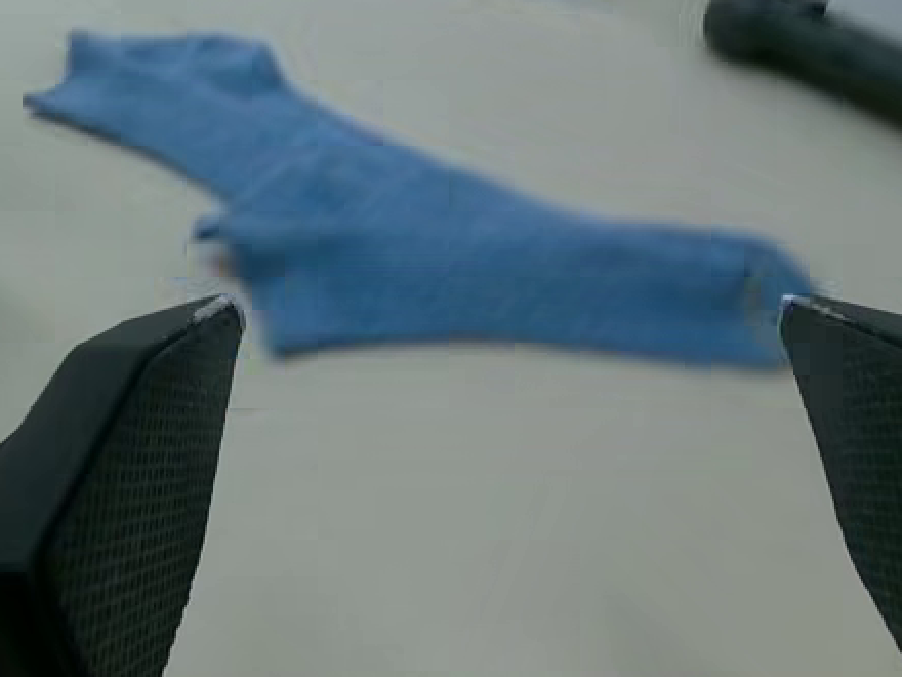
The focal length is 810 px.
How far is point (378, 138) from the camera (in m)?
0.34
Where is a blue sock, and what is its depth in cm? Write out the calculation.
Position in the image: (359, 239)
Edges: (27, 104), (694, 362)
Apparent size = √((694 − 27)² + (362 − 104)²) = 715 px
True size ≈ 26.9 cm
Depth = focal length × true size ÷ apparent size = 810 × 26.9 ÷ 715 = 30.5 cm
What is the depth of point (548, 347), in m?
0.27
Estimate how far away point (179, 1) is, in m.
0.41
